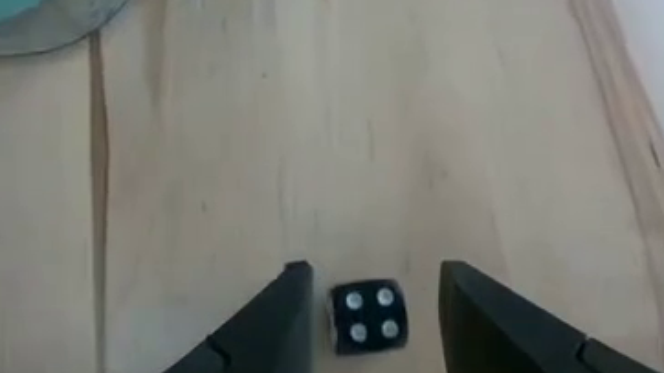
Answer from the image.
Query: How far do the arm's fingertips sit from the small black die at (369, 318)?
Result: 0.6 centimeters.
